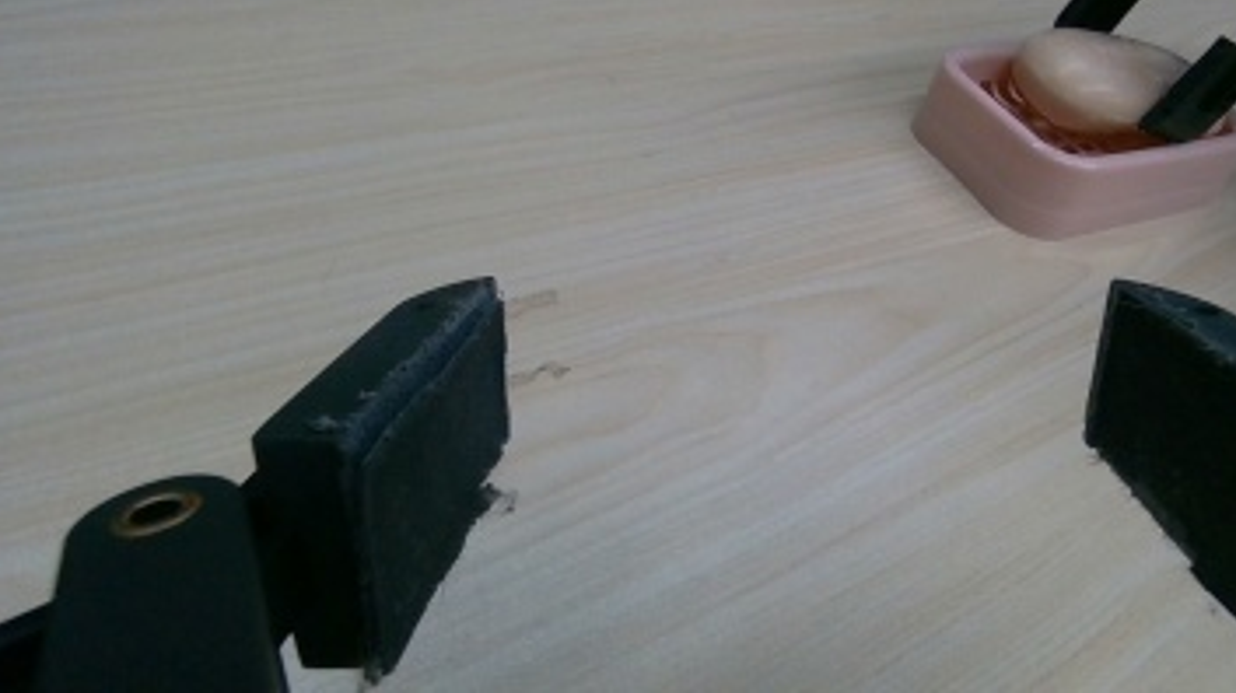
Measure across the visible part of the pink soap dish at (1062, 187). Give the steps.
Physical span ≈ 12.5 cm
Opposite edges: (922, 107), (1209, 198)
Apparent span = √((1209 - 922)² + (198 - 107)²) = 301 px
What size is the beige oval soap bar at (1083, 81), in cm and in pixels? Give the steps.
Physical span ≈ 5.5 cm
Opposite edges: (1012, 67), (1160, 96)
Apparent span = √((1160 - 1012)² + (96 - 67)²) = 151 px
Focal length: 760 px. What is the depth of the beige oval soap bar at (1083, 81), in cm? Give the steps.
Depth = focal length × physical span / apparent span = 760 × 5.5 / 151 = 27.7 cm
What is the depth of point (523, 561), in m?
0.17
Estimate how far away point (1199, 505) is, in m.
0.08
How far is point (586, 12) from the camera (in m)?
0.35
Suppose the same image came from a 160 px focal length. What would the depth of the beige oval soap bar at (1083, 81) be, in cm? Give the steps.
Depth = focal length × physical span / apparent span = 160 × 5.5 / 151 = 5.8 cm
